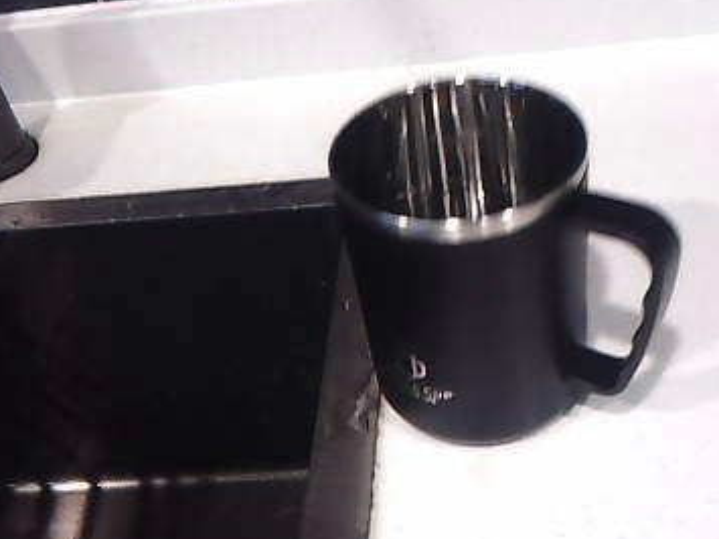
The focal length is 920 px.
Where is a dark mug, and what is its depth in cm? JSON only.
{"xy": [464, 280], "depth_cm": 28.3}
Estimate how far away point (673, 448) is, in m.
0.33
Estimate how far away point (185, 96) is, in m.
0.56
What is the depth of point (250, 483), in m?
0.59
